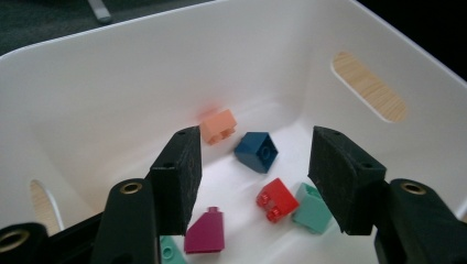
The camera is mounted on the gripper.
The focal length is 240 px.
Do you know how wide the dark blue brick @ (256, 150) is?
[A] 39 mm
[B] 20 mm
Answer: A
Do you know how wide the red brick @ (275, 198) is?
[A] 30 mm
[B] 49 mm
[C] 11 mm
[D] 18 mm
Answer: A
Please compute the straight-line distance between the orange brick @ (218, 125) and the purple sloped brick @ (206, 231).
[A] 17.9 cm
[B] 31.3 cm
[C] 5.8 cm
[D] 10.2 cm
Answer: D
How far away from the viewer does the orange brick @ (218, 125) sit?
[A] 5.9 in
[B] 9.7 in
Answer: B
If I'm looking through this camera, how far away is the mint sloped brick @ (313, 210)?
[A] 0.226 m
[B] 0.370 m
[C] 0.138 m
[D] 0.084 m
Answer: A
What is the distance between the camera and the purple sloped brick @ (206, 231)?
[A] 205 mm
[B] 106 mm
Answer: A
